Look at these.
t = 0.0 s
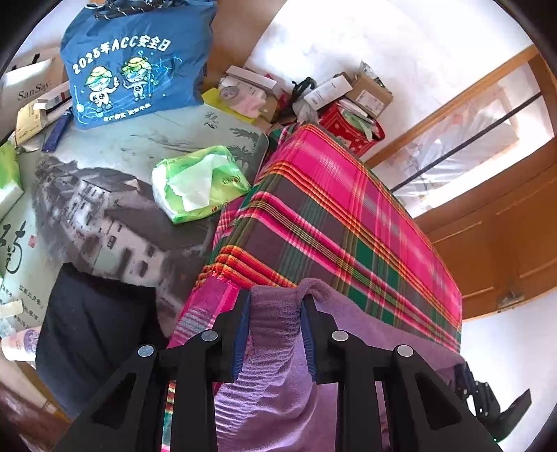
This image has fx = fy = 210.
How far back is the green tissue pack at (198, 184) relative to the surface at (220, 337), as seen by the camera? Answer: I'd say 8.3in.
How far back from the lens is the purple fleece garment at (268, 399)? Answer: About 4.7in from the camera.
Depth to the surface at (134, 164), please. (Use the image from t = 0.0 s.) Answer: Its depth is about 11.3in.
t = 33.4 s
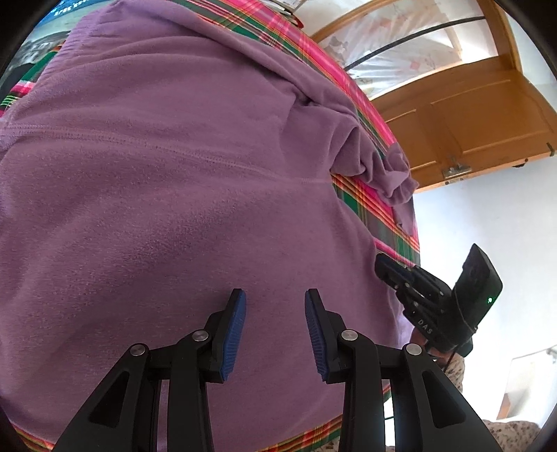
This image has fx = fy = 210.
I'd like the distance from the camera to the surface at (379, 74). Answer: That's 48.0in.
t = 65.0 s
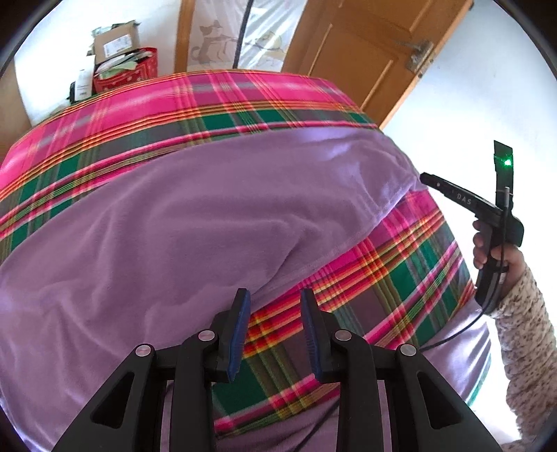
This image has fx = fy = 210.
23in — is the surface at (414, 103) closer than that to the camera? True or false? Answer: false
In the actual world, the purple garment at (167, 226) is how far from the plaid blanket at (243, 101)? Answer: 9.4in
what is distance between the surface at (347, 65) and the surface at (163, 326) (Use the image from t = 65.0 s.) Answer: I get 50.0in.
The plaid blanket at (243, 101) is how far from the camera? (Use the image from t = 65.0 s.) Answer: Roughly 11.0in from the viewpoint.
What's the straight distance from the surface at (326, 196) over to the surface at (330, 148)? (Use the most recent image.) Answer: I get 3.8in.
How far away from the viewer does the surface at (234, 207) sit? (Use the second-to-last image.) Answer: 4.9in from the camera.
